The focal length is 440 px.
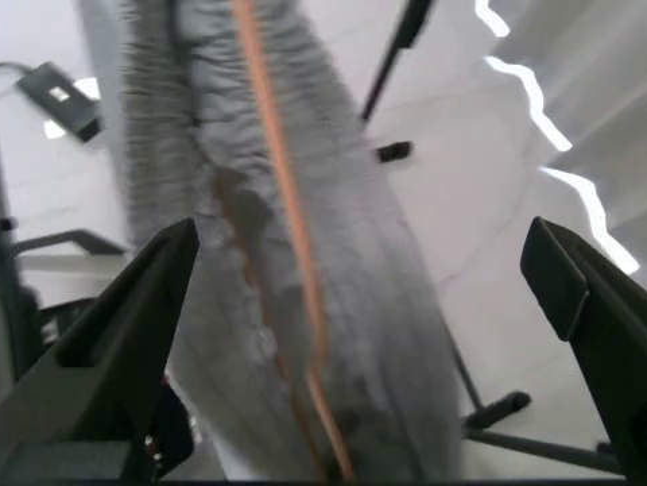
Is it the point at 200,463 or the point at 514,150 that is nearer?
the point at 200,463

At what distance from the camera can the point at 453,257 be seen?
3.738 ft

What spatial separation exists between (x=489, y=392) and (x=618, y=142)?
734mm

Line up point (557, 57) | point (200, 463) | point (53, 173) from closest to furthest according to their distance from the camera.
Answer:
point (200, 463), point (53, 173), point (557, 57)

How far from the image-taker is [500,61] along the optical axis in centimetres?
137.0

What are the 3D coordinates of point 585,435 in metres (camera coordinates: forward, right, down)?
(1.052, 0.648, 0.475)

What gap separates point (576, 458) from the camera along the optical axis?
637 mm

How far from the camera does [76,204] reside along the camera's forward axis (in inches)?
40.47

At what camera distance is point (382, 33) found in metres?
1.346

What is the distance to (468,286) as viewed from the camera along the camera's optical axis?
1.120m

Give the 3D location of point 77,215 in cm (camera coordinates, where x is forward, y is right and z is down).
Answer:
(102.3, -58.0, -6.5)

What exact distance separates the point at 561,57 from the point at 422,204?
0.605 metres

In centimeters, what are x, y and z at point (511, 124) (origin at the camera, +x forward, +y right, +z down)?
(132.0, 57.7, -36.2)

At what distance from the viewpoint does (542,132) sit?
52.27 inches

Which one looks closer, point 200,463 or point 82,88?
point 200,463

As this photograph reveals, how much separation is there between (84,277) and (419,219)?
2.617ft

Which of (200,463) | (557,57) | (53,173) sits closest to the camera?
(200,463)

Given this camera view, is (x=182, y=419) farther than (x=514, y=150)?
No

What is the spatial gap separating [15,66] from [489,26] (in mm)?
1393

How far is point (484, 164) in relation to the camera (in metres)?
1.257

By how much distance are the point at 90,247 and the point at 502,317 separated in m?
0.958

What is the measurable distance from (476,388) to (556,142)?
783mm

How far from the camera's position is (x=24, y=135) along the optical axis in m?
1.051
